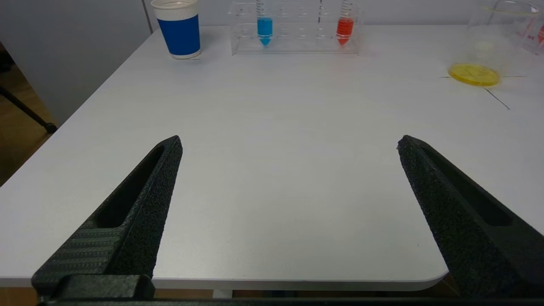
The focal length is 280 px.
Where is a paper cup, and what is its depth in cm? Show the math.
Pixel: (176, 13)
Edge pixels: (161, 29), (198, 27)
Span in the image = sqrt((198 - 161)^2 + (29 - 27)^2) = 37 px
Real span ≈ 6.4 cm
Depth = focal length * real span / span in the image = 280 * 6.4 / 37 = 48.4 cm
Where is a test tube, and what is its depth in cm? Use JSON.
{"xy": [265, 24], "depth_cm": 50.5}
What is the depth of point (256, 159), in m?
0.305
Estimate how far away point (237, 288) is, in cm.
21.2
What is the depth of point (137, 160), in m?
0.307
